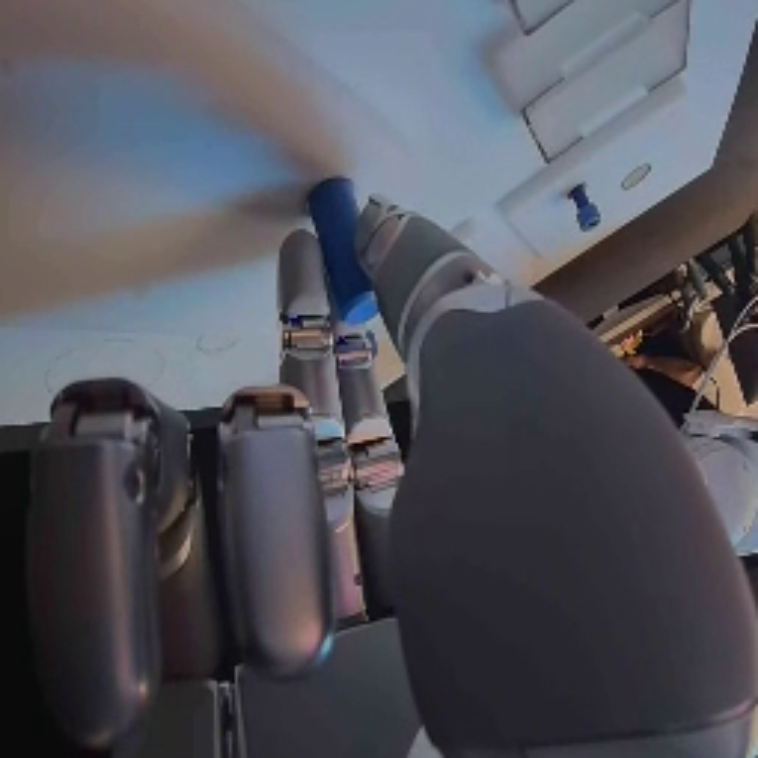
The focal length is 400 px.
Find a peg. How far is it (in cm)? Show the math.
Position in the image: (340, 236)
Edge pixels: (327, 183), (363, 321)
Size in pixels = √((363 − 327)² + (321 − 183)²) = 143 px
Real size ≈ 4.2 cm
Depth = focal length × real size ÷ size in pixels = 400 × 4.2 ÷ 143 = 11.7 cm
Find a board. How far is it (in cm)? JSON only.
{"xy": [123, 57], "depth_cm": 6.6}
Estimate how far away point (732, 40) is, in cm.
14.1
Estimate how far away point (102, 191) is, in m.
0.091
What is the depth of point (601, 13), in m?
0.096
